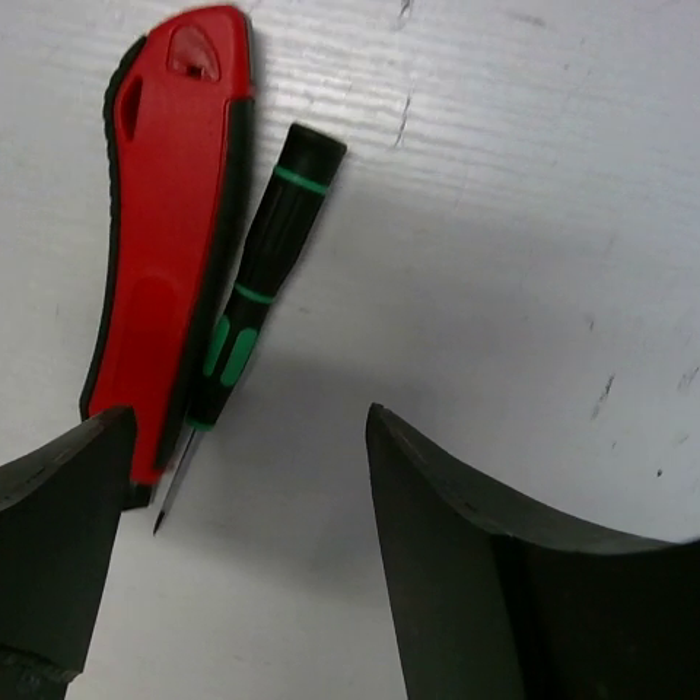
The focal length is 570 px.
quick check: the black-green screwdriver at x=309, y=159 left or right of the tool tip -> right
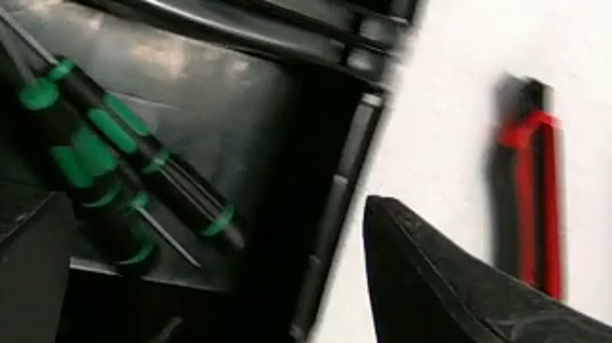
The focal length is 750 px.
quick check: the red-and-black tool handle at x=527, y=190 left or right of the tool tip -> right
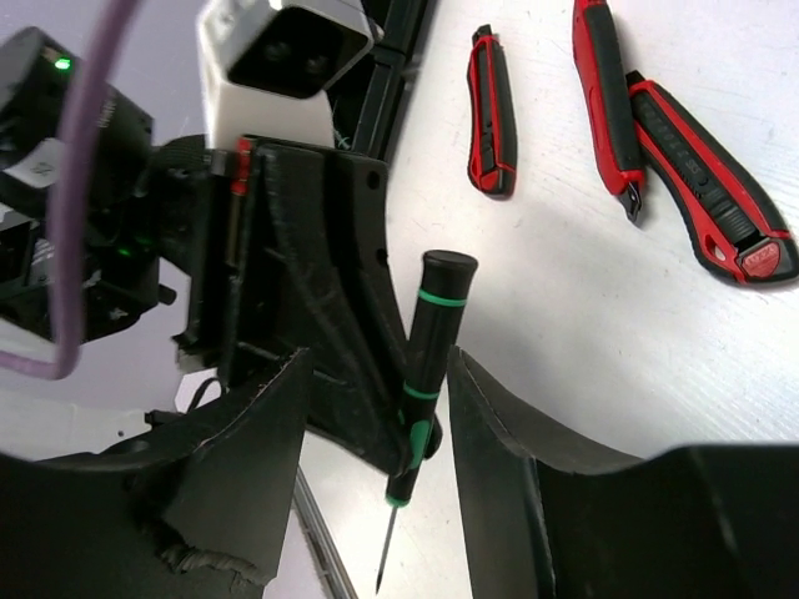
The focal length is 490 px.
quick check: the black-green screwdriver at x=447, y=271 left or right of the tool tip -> right
